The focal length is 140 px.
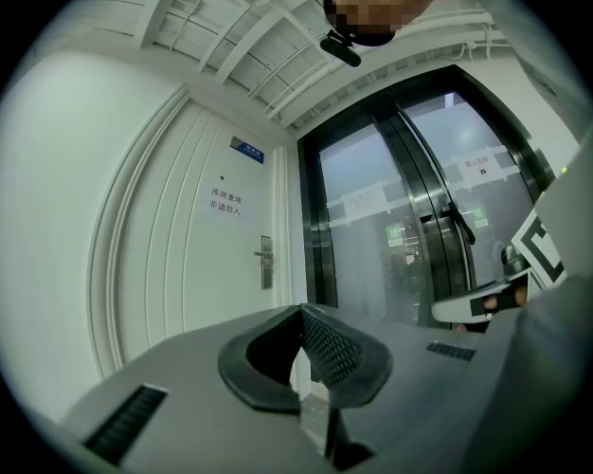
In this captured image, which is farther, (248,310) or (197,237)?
(248,310)

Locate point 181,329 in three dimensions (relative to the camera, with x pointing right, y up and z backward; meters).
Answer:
(-0.497, -0.401, -0.455)

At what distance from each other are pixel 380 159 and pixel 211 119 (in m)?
1.28

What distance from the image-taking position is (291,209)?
3.672 feet

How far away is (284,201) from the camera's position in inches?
41.90

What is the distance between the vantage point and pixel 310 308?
9.9 centimetres

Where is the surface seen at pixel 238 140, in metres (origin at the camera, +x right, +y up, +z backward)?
(-0.428, 0.706, -0.888)

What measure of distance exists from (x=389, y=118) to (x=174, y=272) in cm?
179.4

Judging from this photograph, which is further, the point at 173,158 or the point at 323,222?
the point at 323,222

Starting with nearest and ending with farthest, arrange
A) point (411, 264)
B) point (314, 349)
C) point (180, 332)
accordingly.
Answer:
1. point (314, 349)
2. point (180, 332)
3. point (411, 264)

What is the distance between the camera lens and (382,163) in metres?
0.93

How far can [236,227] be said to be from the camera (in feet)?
2.56

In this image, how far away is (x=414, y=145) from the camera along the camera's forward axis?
738 mm

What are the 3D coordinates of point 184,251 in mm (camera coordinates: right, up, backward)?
(-511, -68, -554)

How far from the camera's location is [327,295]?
42.02 inches

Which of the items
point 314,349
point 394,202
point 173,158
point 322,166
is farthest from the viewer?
point 322,166

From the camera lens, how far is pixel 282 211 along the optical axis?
103.1cm

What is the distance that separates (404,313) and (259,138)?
166.2cm

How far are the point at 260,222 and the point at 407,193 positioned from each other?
99.1 cm

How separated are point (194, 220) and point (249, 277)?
421mm

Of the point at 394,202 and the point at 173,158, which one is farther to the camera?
the point at 394,202

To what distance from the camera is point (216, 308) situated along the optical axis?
600 mm

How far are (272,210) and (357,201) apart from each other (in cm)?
65.2
